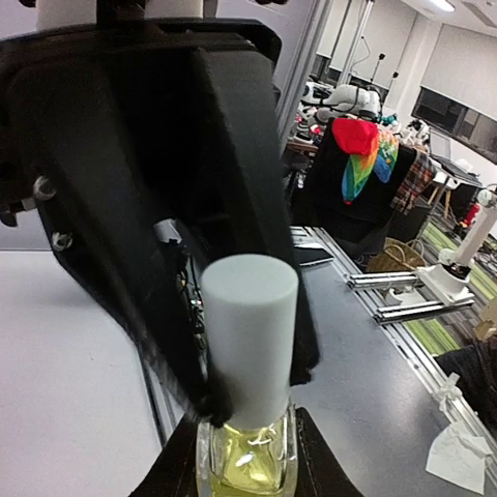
- the bottle depth (from camera): 6.6 cm
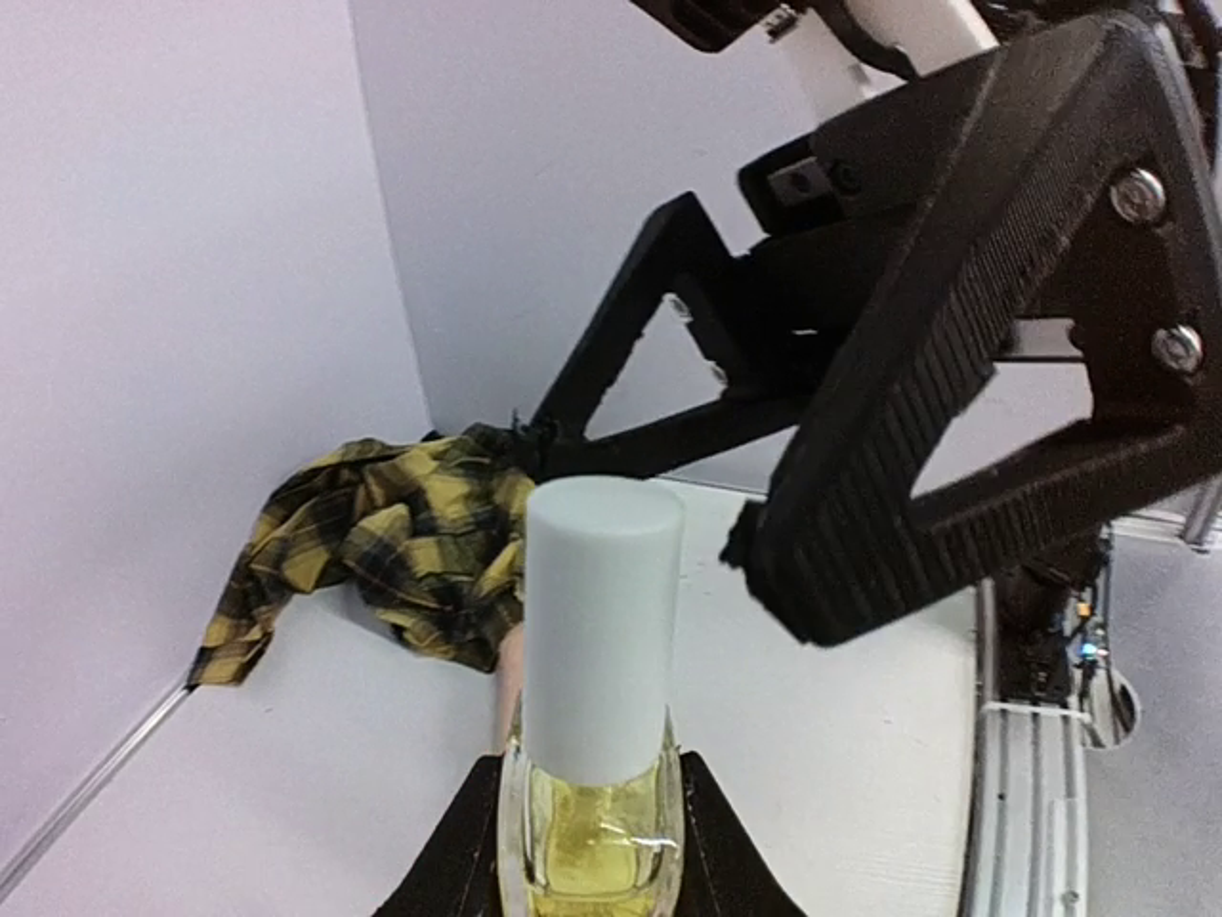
- the white cap depth (from camera): 6.0 cm
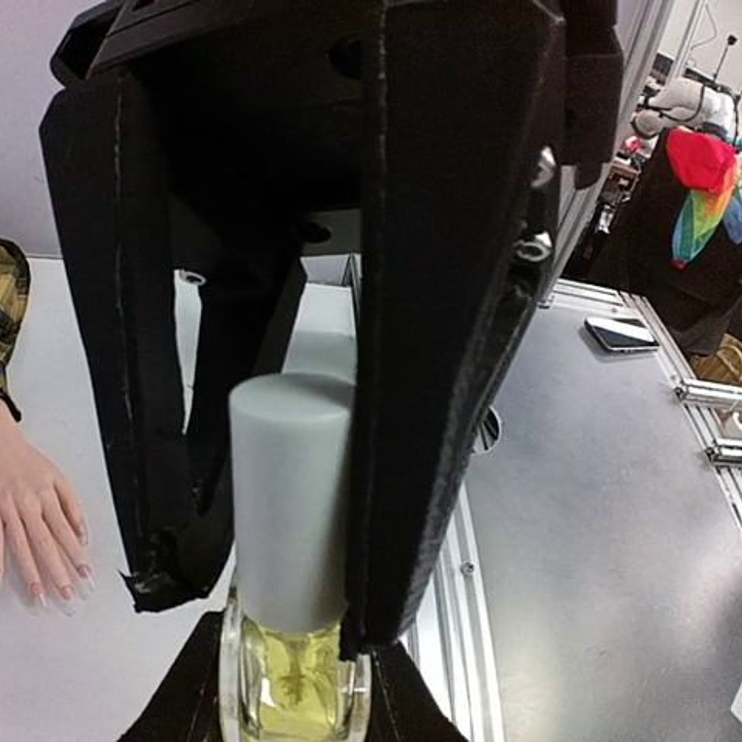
- the bottle depth (from camera): 6.5 cm
